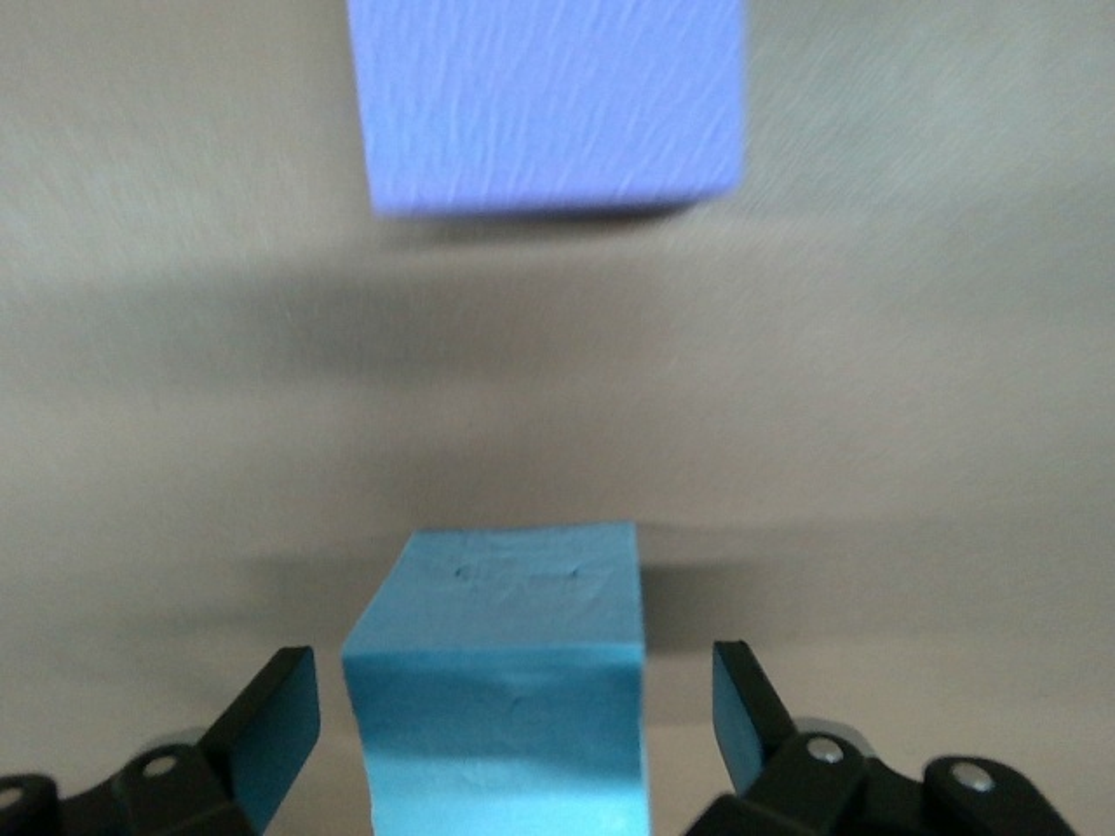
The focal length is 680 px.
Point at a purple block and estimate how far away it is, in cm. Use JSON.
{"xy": [547, 94], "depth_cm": 10.2}
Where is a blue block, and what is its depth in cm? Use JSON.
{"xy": [495, 688], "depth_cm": 13.1}
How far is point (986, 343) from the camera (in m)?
0.163
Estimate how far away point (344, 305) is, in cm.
17.2
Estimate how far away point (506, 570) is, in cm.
16.2
